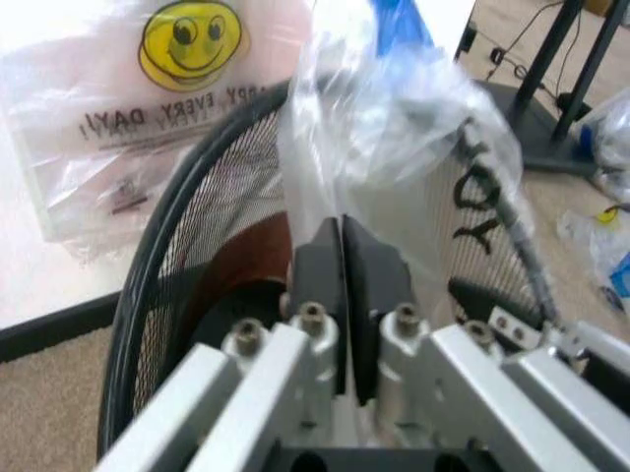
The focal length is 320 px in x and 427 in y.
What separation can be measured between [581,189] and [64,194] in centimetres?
139.3

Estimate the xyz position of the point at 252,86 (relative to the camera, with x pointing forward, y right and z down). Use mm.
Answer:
(396, -76, -144)

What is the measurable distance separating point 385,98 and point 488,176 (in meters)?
0.079

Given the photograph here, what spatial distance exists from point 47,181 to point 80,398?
28.1 centimetres

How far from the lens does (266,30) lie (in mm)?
364

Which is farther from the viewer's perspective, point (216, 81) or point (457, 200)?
point (216, 81)

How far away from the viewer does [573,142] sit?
1.168 metres

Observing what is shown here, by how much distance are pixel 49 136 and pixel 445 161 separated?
33.8cm

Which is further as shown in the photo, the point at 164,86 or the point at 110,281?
the point at 110,281

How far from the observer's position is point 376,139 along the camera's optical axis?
162mm

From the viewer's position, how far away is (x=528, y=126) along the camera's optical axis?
117.5 centimetres

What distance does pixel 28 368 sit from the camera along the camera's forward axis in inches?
18.24

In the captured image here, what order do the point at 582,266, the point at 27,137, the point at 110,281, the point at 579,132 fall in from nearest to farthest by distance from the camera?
the point at 27,137, the point at 110,281, the point at 582,266, the point at 579,132

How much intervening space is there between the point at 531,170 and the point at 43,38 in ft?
4.171

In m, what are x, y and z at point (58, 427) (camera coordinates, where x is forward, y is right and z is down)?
(0.434, -0.350, 0.193)

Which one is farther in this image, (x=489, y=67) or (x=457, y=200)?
(x=489, y=67)

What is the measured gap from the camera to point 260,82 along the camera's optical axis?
39.7 cm

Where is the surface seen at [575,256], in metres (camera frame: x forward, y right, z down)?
(0.877, 0.726, 0.033)

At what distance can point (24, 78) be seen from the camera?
264mm

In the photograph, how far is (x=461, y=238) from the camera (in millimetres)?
216

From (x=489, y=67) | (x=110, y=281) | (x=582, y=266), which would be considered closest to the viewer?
(x=110, y=281)

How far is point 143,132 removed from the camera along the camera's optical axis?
33.7 cm

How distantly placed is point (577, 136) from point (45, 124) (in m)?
1.520
